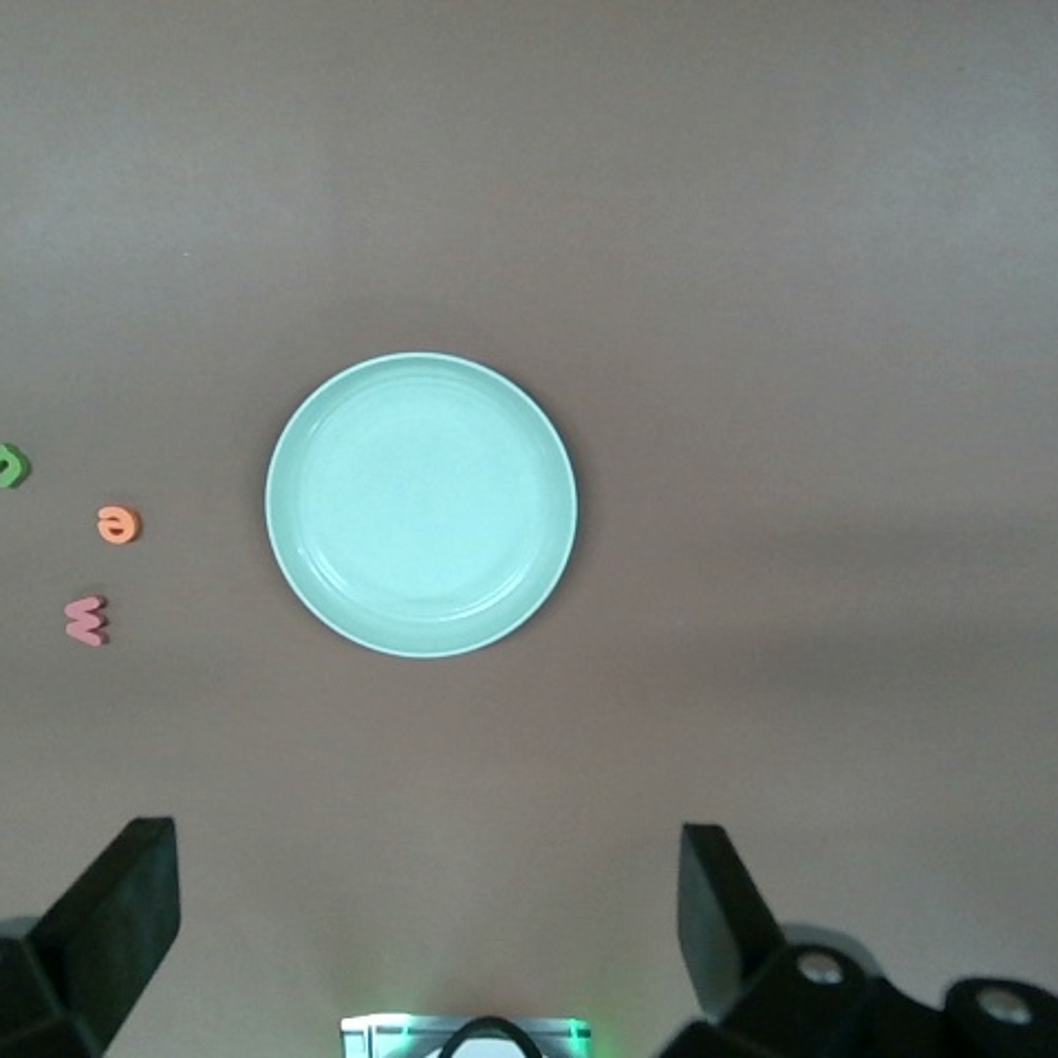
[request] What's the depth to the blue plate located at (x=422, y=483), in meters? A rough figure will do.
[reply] 0.56m, roughly.
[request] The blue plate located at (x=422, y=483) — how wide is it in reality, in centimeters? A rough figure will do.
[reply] About 20cm.
